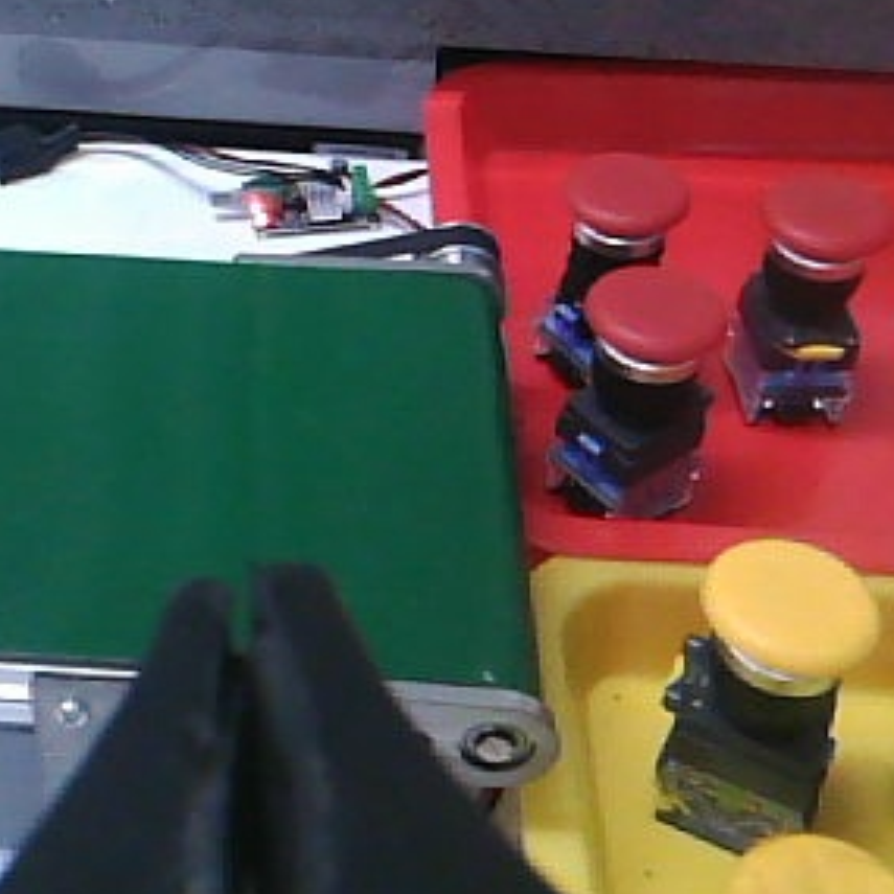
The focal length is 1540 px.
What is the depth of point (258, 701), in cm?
9.2
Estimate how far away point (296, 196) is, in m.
0.59
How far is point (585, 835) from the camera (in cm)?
35.5
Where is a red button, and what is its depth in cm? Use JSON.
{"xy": [622, 192], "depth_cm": 46.5}
